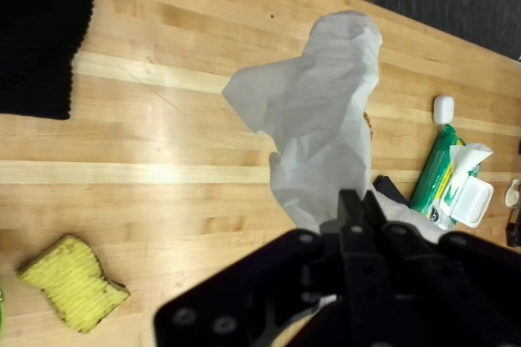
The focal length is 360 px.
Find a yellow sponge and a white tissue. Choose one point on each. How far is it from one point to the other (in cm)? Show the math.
Yellow sponge: pixel (65, 271), depth ≈ 42.6 cm
White tissue: pixel (298, 97), depth ≈ 19.1 cm
Gap across the image ≈ 31.0 cm
Depth gap = 42.6 - 19.1 = 23.5 cm
Total distance = √(gap across the image² + depth gap²) = √(31.0² + 23.5²) = 38.9 cm
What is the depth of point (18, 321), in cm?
43.6
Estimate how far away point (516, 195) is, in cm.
106.3
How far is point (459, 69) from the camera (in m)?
0.835
